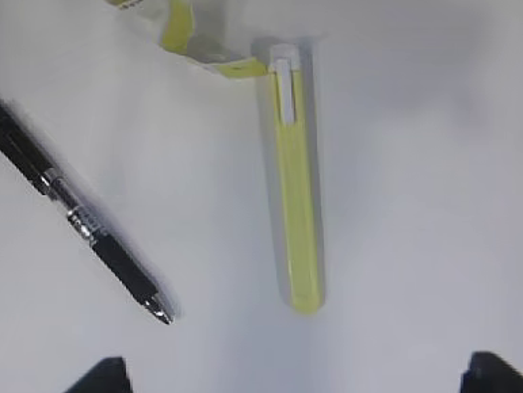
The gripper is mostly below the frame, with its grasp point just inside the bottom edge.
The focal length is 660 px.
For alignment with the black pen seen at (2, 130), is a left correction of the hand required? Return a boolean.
True
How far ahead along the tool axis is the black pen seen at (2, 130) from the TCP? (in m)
Approximately 0.228 m
